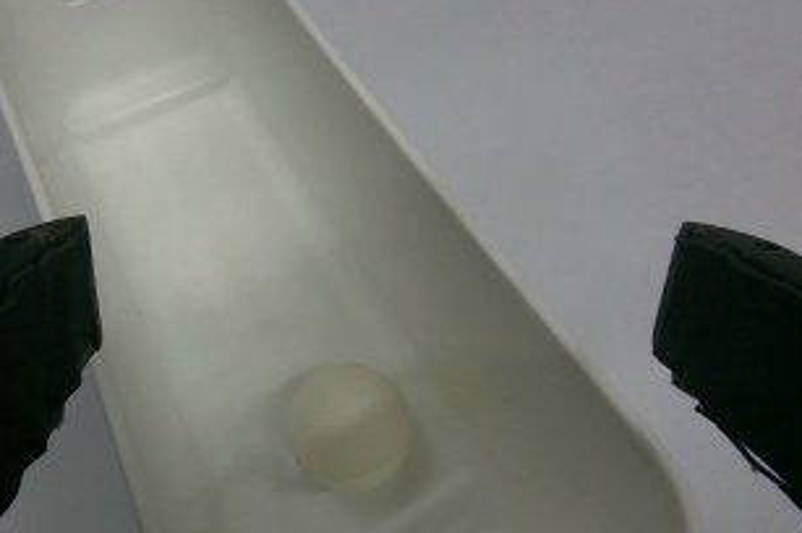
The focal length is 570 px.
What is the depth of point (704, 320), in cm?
7.7
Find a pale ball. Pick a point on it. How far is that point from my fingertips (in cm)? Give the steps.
Where the fingertips would meet: at (372, 257), depth ≈ 11.4 cm
Pale ball: at (346, 424), depth ≈ 19.8 cm
Forward = object depth - fingertip depth = 19.8 - 11.4 = 8.4 cm
Right of the fingertips ≈ -0.2 cm
Down from the fingertips ≈ 6.4 cm
Straight-line distance = √(forward² + right² + down²) = √(8.4² + (-0.2)² + 6.4²) = 10.6 cm
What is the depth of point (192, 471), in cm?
20.0
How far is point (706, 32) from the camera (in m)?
0.313
